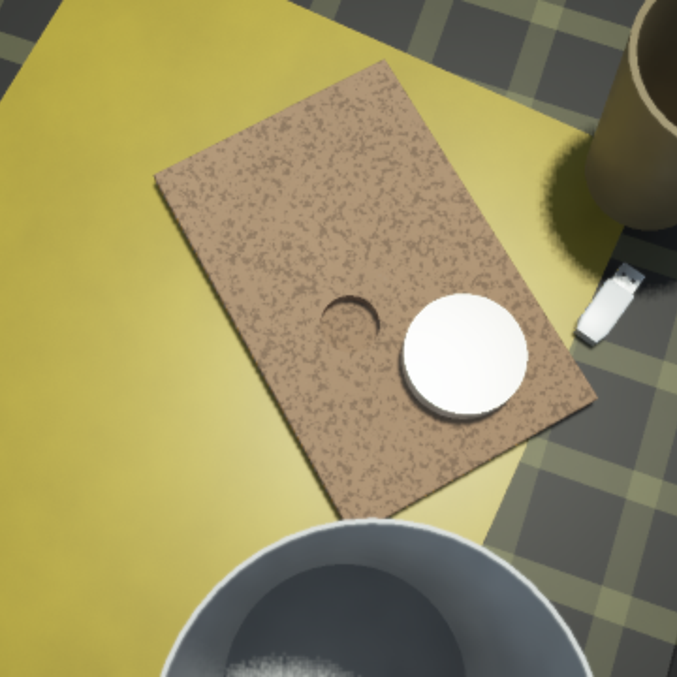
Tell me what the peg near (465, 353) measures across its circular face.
55 mm

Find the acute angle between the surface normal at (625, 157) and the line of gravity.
83°

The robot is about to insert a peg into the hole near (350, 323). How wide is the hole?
27 mm

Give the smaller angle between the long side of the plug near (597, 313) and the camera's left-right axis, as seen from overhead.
53°

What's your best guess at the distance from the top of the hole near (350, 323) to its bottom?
8 mm

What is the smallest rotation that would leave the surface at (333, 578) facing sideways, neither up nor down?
90°

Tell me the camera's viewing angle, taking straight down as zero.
14°

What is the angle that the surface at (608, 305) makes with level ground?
0°

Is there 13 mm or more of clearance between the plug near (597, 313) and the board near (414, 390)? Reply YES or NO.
NO

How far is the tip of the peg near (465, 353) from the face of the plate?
14 mm

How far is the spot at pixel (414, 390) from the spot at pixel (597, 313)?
94 mm

